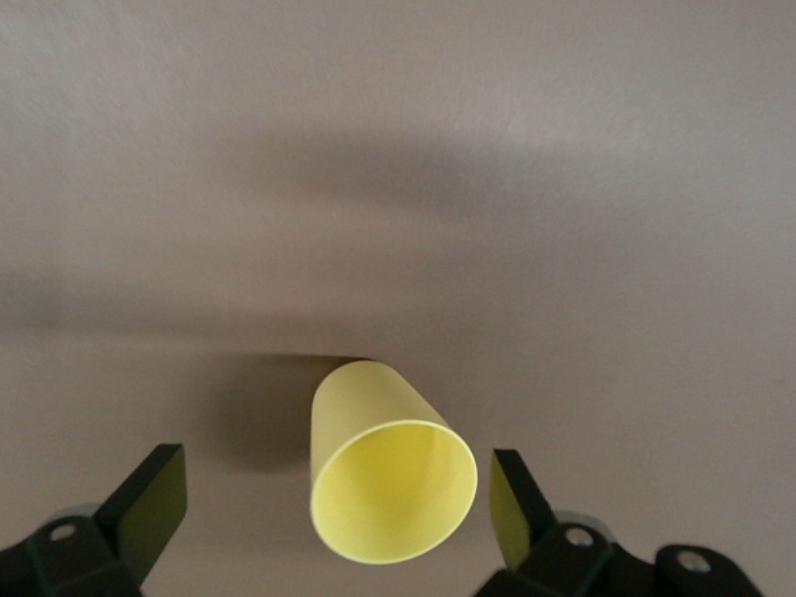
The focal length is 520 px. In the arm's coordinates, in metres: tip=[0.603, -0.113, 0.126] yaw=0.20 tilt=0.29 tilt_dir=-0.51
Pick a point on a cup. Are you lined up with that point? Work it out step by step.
Cup: pixel (419, 489)
Going straight down, the gripper lands at: (301, 334)
Error right in the picture: about 0.052 m
Error up in the picture: about -0.075 m
Picture right, in the arm's axes = (cos(yaw), sin(yaw)) = (cos(0.20), sin(0.20)) = (0.980, 0.199)
Picture up, in the arm's axes = (-sin(yaw), cos(yaw)) = (-0.199, 0.980)
Move = error right * picture right + error up * picture up = 0.052 * (0.980, 0.199) + (-0.075) * (-0.199, 0.980) = (0.066, -0.063) m
Target = tip + move = (0.603, -0.113) + (0.066, -0.063) = (0.669, -0.176) m
Distance to move = sqrt(0.066^2 + (-0.063)^2) = 0.091 m
Lined up (within 0.02 m)? 0.091 >= 0.02, so no
